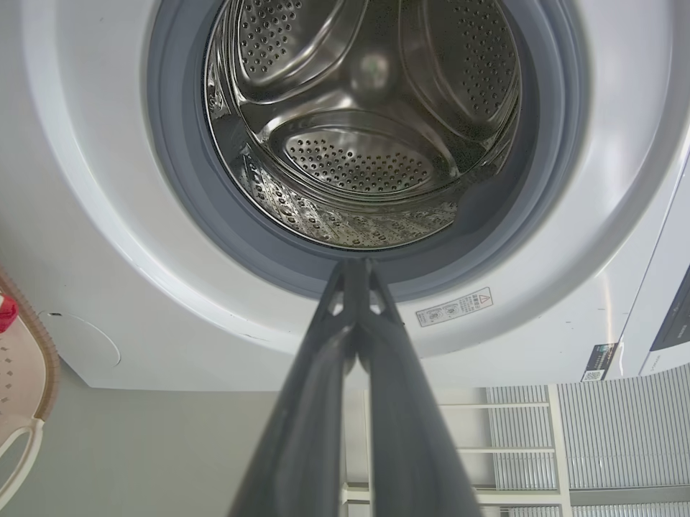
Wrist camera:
What is the distance between the camera and the point at [136, 186]?
Answer: about 337 millimetres
What is the distance between the camera and the point at [57, 164]?
Answer: about 308 millimetres
What is the distance between the camera and the point at [38, 79]?
Answer: about 269 millimetres
What is the distance between the camera and the point at [180, 172]?
Answer: about 324 millimetres
What is the distance between the camera and the point at [82, 434]?
Answer: about 556 millimetres
What is the distance between the camera and the point at [307, 303]?
Answer: about 405 millimetres
